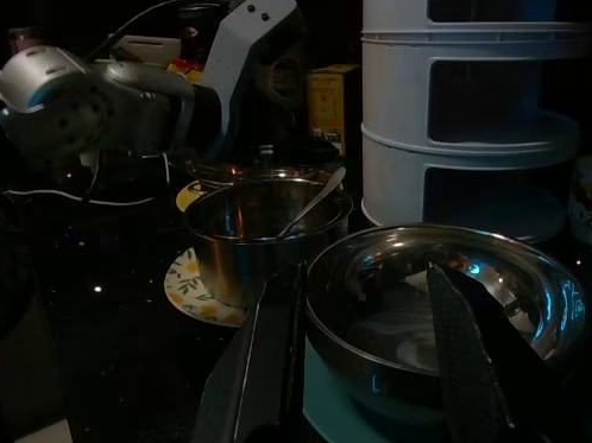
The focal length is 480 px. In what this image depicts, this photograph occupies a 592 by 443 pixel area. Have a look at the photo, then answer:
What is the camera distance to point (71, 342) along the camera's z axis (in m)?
0.41

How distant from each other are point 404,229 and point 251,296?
137 mm

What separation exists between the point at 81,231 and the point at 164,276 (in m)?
0.18

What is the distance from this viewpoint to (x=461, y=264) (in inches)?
12.97

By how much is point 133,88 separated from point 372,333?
8.81 inches

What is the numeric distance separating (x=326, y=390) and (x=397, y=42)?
0.32 metres

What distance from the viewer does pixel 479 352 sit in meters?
0.08

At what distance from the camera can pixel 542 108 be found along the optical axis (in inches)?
22.40

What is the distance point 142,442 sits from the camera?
1.011ft

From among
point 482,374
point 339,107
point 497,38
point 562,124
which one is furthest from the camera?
point 339,107

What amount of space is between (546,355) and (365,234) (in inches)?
6.17

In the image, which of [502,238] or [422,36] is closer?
[502,238]

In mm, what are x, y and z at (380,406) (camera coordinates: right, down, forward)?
(45, 98, 254)

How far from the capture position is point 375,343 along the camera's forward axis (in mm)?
300

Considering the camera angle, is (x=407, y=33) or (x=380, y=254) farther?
(x=407, y=33)

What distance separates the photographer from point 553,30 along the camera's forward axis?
15.35 inches

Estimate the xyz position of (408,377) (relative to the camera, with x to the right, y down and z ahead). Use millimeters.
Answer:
(53, 74, 226)

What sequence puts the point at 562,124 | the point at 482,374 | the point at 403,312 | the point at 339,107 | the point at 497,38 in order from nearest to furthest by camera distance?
the point at 482,374 < the point at 403,312 < the point at 497,38 < the point at 562,124 < the point at 339,107

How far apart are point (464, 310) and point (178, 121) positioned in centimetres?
29.1

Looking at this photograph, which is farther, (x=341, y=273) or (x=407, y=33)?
(x=407, y=33)

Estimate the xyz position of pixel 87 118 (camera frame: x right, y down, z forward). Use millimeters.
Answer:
(-128, -64, 302)

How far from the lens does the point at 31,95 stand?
283mm

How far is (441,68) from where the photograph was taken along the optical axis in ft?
1.42
